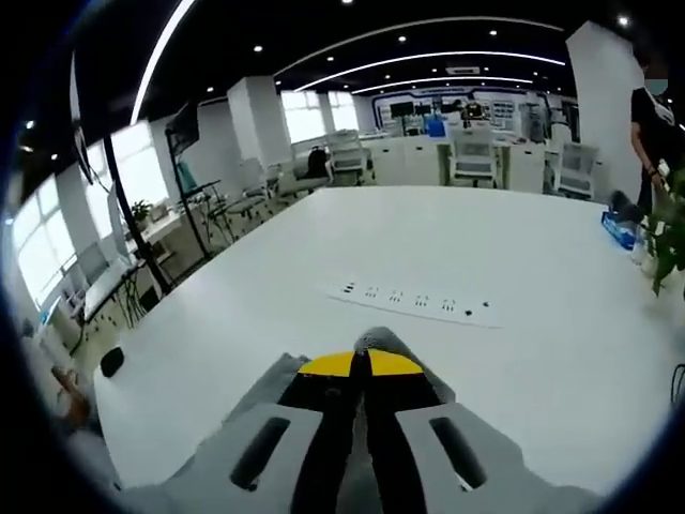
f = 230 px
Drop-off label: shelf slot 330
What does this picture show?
A wide-angle view from a gripper over a large white table in a bright office with desks, mesh chairs, windows and a person in black standing at the right.
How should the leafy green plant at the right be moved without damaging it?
Hold it by its container or base rather than pulling on its leaves.
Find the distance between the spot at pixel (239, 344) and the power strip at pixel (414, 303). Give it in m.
Approx. 0.288 m.
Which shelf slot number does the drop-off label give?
The label gives shelf slot 330.
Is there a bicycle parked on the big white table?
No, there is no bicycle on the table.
